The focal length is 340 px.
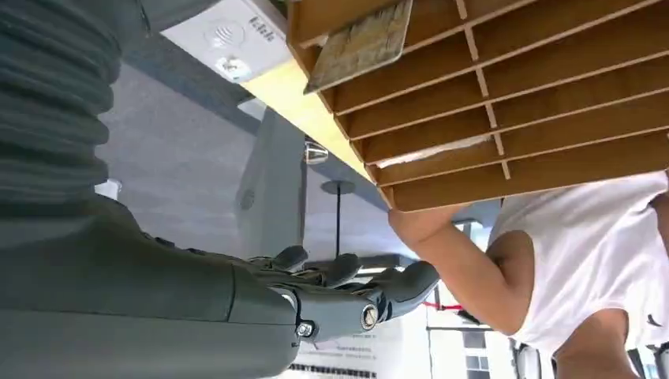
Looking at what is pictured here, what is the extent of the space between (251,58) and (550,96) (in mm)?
220

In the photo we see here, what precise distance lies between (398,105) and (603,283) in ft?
2.206

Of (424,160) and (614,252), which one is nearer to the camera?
(424,160)

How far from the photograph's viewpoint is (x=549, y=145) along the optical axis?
0.226 metres

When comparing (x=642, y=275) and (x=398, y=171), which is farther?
(x=642, y=275)

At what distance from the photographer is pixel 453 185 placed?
27.8cm

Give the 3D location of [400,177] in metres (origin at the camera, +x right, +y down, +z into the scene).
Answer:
(0.053, -0.012, 0.277)

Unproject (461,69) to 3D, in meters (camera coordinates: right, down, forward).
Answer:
(0.075, -0.072, 0.200)

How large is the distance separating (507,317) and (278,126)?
1.176m

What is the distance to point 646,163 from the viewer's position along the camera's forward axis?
0.218 meters

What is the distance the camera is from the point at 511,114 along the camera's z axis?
0.733ft

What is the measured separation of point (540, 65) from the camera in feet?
0.658

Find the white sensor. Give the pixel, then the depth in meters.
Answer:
(229,35), 0.254 meters

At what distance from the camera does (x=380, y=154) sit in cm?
26.7

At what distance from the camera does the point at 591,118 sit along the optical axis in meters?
0.218

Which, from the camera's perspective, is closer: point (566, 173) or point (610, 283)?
point (566, 173)

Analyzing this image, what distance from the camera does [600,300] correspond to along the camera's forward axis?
65.3cm

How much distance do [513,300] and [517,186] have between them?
1.690 feet
